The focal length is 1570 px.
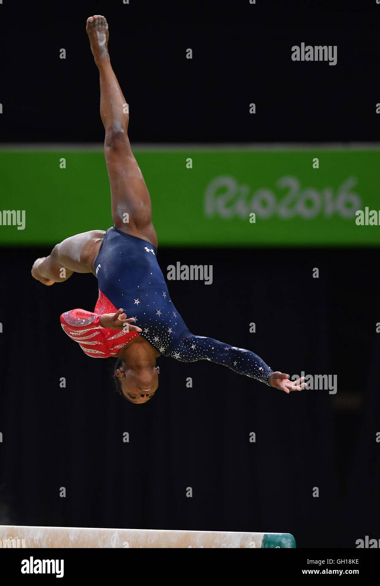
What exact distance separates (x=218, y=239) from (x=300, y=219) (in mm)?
586

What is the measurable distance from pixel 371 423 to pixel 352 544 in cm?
83

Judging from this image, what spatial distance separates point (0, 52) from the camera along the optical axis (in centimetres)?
1117

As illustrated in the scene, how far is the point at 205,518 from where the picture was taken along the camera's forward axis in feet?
35.1

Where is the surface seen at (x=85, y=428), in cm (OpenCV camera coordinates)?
(-71, 93, 1075)

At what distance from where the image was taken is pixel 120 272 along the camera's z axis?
710 cm

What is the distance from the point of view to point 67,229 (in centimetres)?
1067

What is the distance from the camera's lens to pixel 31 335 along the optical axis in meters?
10.9

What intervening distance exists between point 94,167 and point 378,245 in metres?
2.01

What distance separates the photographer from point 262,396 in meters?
10.8

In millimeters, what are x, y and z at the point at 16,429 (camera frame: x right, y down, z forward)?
(-1193, 939, 10773)

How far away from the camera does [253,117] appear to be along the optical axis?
11156mm

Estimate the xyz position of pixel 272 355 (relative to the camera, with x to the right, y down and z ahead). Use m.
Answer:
(0.57, 0.43, 10.77)

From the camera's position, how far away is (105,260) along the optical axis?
7223 millimetres

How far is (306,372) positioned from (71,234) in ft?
6.15

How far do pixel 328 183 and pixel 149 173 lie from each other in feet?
4.02

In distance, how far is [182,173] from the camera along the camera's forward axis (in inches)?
422

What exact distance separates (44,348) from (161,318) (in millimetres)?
4002
